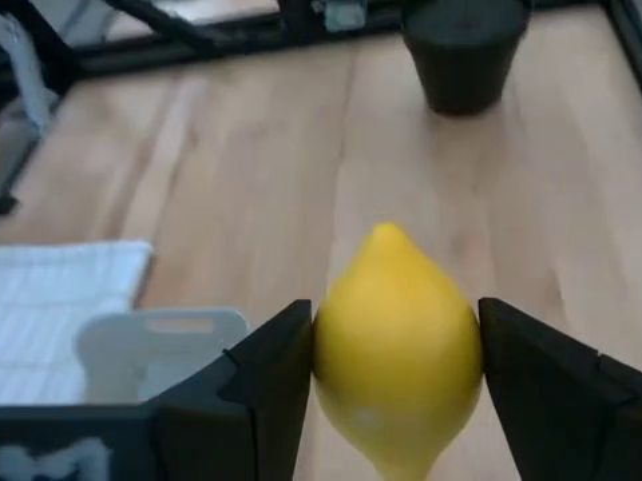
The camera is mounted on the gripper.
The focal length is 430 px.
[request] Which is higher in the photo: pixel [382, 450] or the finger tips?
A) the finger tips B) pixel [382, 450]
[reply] A
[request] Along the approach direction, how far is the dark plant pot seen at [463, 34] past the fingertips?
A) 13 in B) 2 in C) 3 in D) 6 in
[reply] A
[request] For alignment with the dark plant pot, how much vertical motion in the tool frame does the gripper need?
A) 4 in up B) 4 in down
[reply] A
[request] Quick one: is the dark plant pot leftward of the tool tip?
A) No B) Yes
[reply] A
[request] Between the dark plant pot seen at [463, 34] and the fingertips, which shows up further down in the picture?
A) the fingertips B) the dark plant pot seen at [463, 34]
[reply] A
